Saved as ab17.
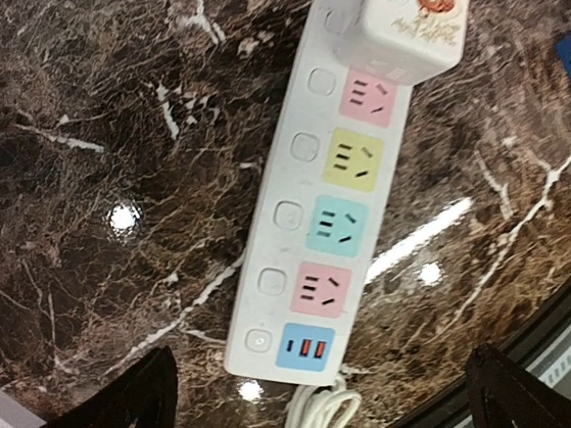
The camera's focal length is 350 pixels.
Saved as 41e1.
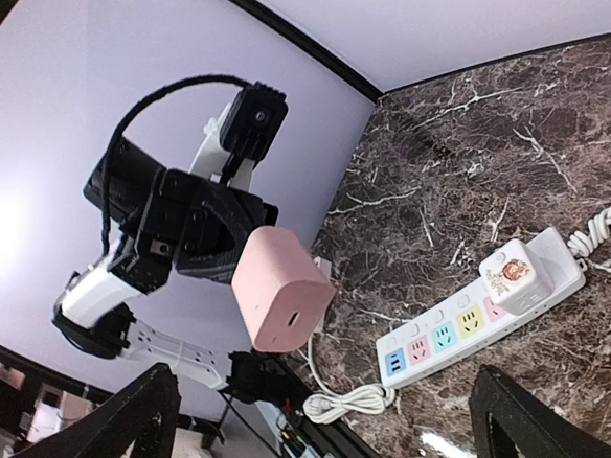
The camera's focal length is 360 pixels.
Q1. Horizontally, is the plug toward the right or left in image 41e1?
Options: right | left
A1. right

